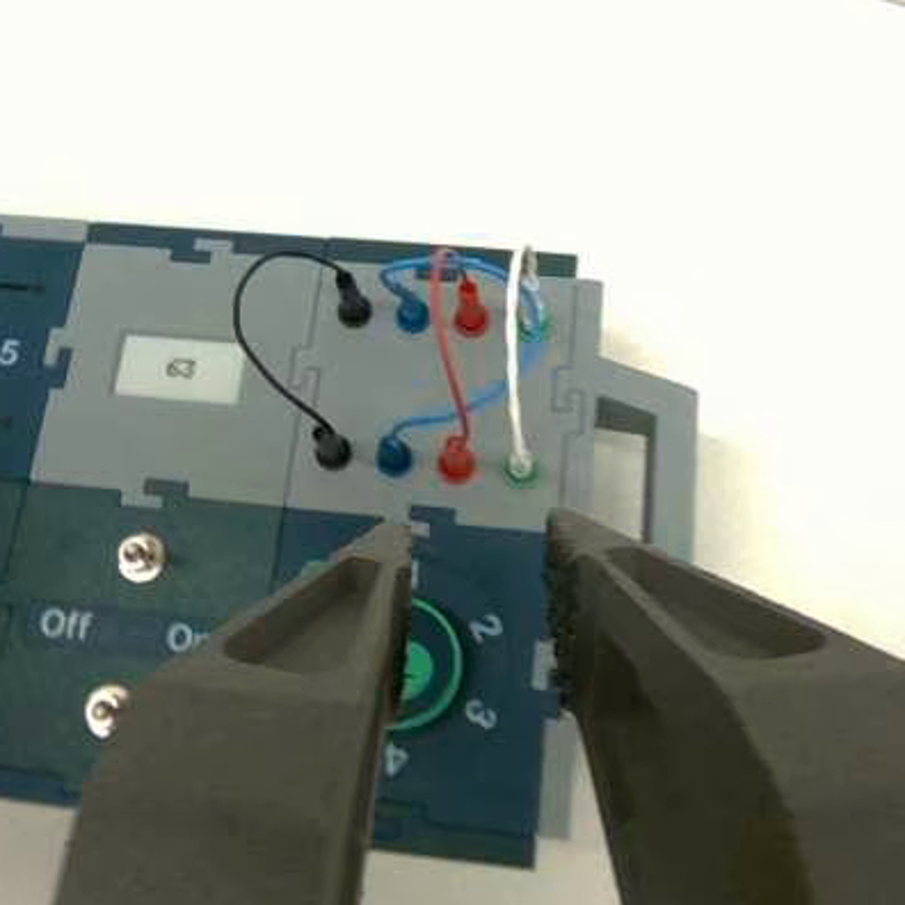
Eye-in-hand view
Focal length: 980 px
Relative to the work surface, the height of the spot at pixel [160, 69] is 0 mm.
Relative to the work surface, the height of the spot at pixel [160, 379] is 82 mm.
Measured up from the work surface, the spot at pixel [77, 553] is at 82 mm.
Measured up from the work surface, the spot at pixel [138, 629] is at 83 mm.
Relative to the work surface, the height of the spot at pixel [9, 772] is 83 mm.
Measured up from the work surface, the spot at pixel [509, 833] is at 85 mm.
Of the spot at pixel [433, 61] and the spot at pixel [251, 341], the spot at pixel [433, 61] is lower.
